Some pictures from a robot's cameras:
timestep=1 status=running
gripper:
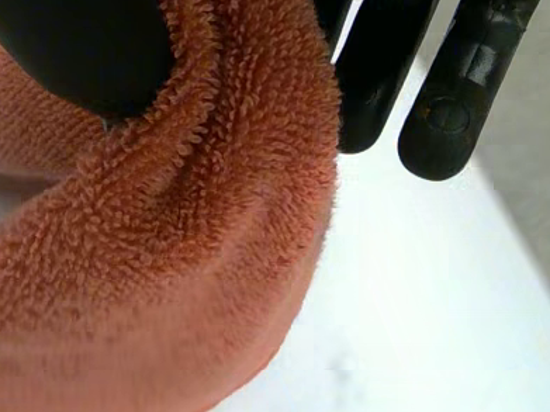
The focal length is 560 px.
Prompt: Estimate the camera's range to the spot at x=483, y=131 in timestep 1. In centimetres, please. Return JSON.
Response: {"value_cm": 66.6}

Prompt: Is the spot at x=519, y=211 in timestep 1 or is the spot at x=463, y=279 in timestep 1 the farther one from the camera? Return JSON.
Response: {"value": "spot at x=519, y=211 in timestep 1"}

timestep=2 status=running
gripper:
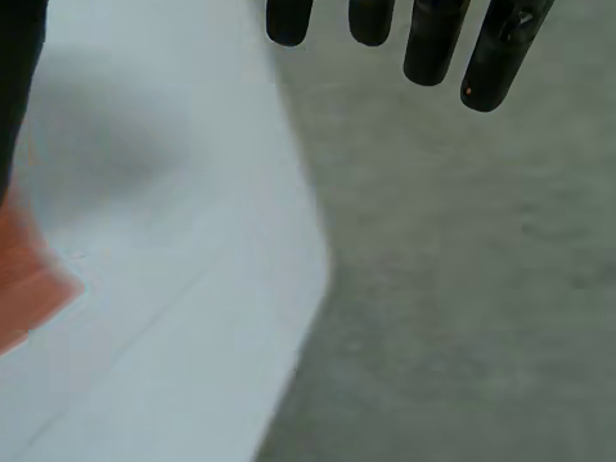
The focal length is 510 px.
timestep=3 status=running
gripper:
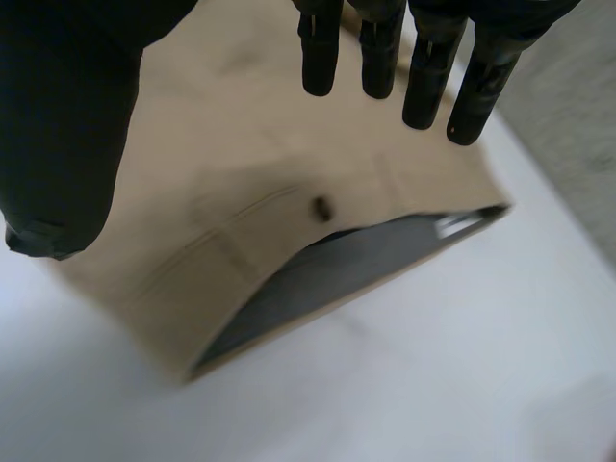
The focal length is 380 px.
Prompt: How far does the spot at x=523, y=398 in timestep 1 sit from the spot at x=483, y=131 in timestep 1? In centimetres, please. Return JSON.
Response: {"value_cm": 30.0}

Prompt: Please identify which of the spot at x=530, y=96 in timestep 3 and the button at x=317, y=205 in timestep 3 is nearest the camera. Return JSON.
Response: {"value": "button at x=317, y=205 in timestep 3"}

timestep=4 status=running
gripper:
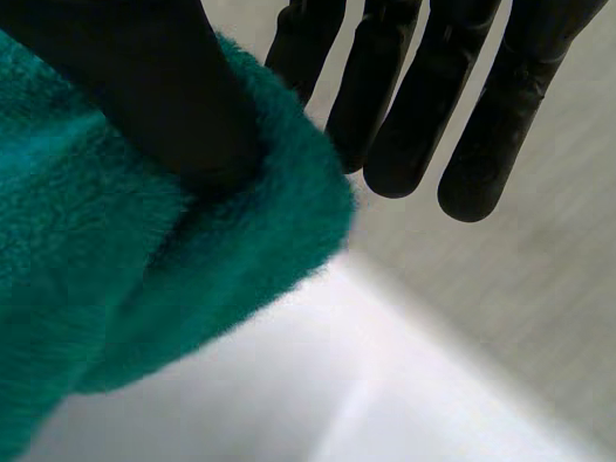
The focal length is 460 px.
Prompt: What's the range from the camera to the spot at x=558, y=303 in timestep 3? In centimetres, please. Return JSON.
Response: {"value_cm": 42.6}

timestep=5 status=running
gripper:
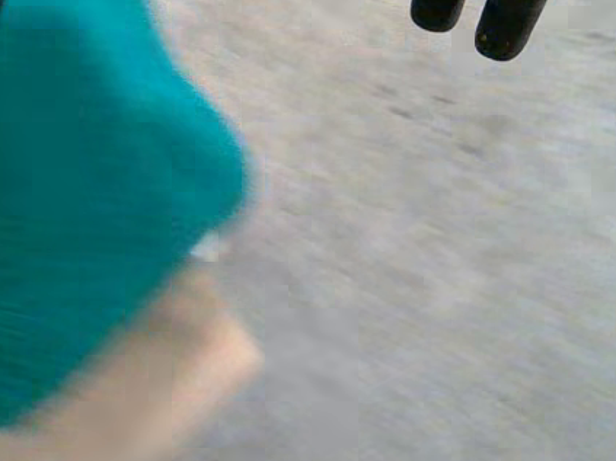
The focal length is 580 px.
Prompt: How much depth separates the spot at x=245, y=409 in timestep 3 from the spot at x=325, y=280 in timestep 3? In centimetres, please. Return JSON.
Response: {"value_cm": 6.8}

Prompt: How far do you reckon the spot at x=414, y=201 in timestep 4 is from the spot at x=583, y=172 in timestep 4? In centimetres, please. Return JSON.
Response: {"value_cm": 18.0}

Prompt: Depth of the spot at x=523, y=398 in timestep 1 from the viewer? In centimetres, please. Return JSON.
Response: {"value_cm": 53.5}

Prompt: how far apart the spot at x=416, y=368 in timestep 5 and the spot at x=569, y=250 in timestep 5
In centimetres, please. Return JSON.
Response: {"value_cm": 19.0}

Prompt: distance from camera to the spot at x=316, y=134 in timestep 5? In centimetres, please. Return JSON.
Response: {"value_cm": 55.9}

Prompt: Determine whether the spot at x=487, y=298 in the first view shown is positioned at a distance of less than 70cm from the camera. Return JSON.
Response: {"value": true}

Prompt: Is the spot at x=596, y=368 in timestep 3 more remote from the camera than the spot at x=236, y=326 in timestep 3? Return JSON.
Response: {"value": true}

